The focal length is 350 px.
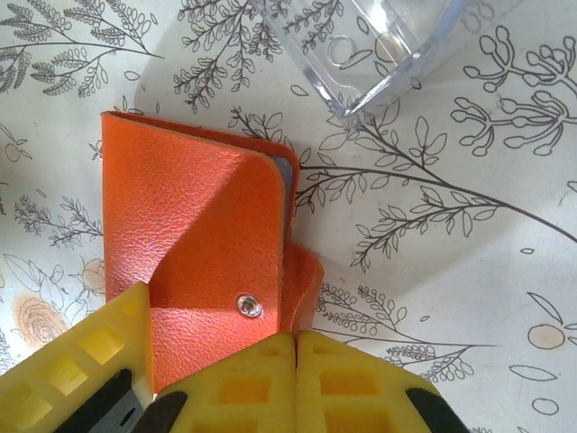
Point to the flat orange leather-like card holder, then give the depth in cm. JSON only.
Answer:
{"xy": [199, 207], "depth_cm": 10.5}

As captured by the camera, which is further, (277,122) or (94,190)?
(94,190)

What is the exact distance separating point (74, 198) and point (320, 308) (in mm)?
111

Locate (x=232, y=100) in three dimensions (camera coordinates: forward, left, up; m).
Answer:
(0.111, 0.019, 0.036)

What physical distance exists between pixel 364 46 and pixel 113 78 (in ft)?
0.289

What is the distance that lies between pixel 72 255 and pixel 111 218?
0.163 ft

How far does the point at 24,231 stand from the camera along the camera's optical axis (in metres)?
0.162

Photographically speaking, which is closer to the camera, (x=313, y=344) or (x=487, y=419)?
(x=313, y=344)

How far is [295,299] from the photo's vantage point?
10.7 centimetres

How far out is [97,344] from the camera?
99 millimetres

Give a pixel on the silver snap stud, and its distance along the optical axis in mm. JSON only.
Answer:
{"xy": [244, 308], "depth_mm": 108}

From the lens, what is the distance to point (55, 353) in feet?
0.302

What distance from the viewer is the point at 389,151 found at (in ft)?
0.323

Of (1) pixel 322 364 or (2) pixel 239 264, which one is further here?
(2) pixel 239 264

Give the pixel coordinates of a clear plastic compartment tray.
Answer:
[379, 54]

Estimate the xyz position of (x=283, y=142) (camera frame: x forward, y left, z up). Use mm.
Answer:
(108, 2, 22)

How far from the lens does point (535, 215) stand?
9.0 cm

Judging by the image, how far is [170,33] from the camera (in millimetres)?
112

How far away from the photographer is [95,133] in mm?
133

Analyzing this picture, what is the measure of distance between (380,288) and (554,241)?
0.048 metres
